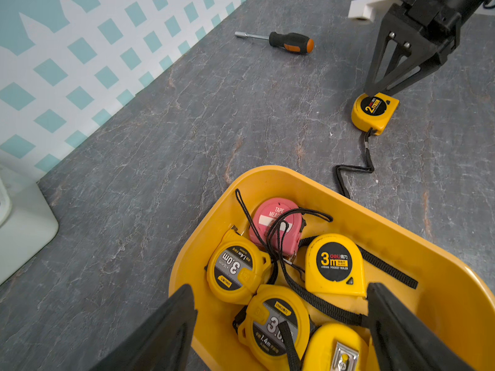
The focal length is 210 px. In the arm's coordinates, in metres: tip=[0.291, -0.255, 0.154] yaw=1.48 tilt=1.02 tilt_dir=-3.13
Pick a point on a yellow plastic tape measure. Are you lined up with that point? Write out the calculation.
Yellow plastic tape measure: at (275, 307)
Spot straight below the gripper: (296, 304)
Gap right in the image ≈ -0.019 m
Gap up in the image ≈ -0.002 m
Image right, in the arm's axes = (cos(yaw), sin(yaw)) = (cos(1.48), sin(1.48)) = (0.091, 0.996)
Image up, in the arm's axes = (-sin(yaw), cos(yaw)) = (-0.996, 0.091)
Move = gap right × image right + gap up × image up = -0.019 × (0.091, 0.996) + (-0.002) × (-0.996, 0.091) = (0.000, -0.019) m
New position = tip + move = (0.291, -0.255) + (0.000, -0.019) = (0.291, -0.274) m
Length of the move = √(0.000² + (-0.019)²) = 0.019 m
Lined up (within 0.02 m)? 0.019 < 0.02, so yes
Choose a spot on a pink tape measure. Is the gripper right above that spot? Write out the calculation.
Pink tape measure: at (277, 205)
Spot straight below the gripper: (296, 304)
Gap right in the image ≈ -0.018 m
Gap up in the image ≈ 0.096 m
Image right, in the arm's axes = (cos(yaw), sin(yaw)) = (cos(1.48), sin(1.48)) = (0.091, 0.996)
Image up, in the arm's axes = (-sin(yaw), cos(yaw)) = (-0.996, 0.091)
Move = gap right × image right + gap up × image up = -0.018 × (0.091, 0.996) + 0.096 × (-0.996, 0.091) = (-0.097, -0.009) m
New position = tip + move = (0.291, -0.255) + (-0.097, -0.009) = (0.194, -0.264) m
Length of the move = √((-0.097)² + (-0.009)²) = 0.097 m
Lined up (within 0.02 m)? 0.097 ≥ 0.02, so no
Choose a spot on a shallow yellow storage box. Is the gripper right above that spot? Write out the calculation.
Shallow yellow storage box: at (453, 302)
Spot straight below the gripper: (296, 304)
Gap right in the image ≈ 0.129 m
Gap up in the image ≈ 0.002 m
Image right, in the arm's axes = (cos(yaw), sin(yaw)) = (cos(1.48), sin(1.48)) = (0.091, 0.996)
Image up, in the arm's axes = (-sin(yaw), cos(yaw)) = (-0.996, 0.091)
Move = gap right × image right + gap up × image up = 0.129 × (0.091, 0.996) + 0.002 × (-0.996, 0.091) = (0.010, 0.129) m
New position = tip + move = (0.291, -0.255) + (0.010, 0.129) = (0.301, -0.126) m
Length of the move = √(0.010² + 0.129²) = 0.129 m
Lined up (within 0.02 m)? 0.129 ≥ 0.02, so no
